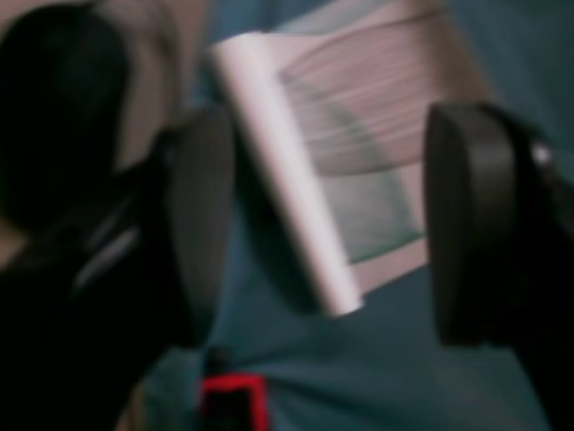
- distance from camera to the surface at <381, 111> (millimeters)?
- Its depth is about 235 mm.
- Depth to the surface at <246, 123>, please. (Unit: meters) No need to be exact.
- Its depth is about 0.23 m.
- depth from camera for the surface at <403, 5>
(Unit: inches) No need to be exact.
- Somewhere near 9 in.
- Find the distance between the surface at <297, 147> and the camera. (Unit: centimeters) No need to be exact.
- Its depth is about 22 cm.
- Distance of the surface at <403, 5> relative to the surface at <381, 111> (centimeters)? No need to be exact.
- I'd say 5 cm.
